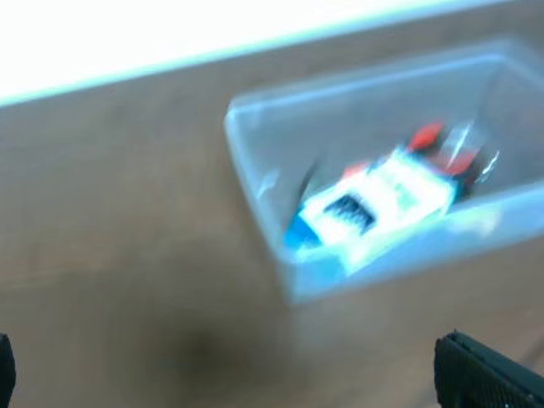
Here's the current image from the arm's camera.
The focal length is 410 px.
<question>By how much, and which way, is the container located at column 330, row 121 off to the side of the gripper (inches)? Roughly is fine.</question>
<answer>Right: 4 inches.</answer>
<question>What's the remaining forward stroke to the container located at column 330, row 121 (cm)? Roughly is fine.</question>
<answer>37 centimetres.</answer>
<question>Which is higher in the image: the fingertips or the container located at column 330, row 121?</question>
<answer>The container located at column 330, row 121.</answer>
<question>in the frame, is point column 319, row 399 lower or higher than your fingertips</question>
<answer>Lower.</answer>
